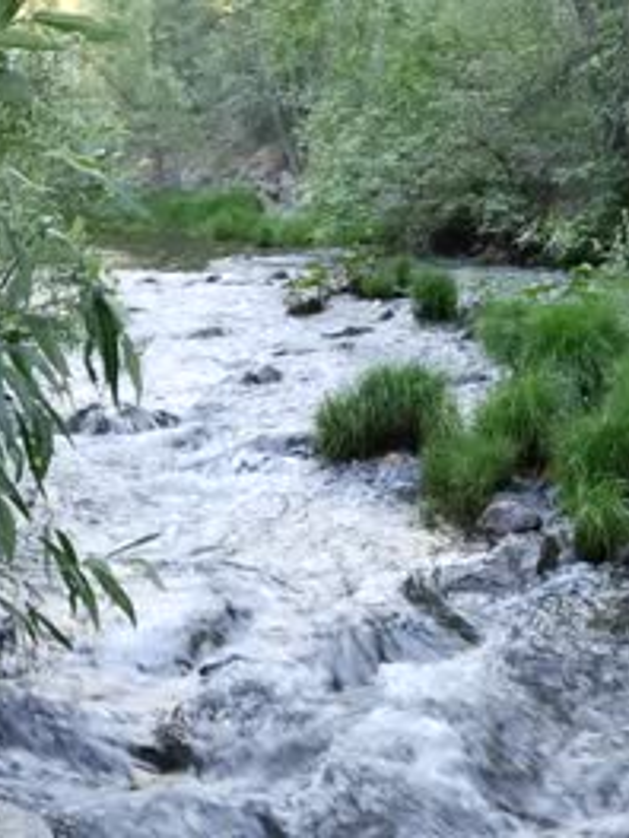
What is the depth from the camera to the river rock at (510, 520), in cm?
650.8
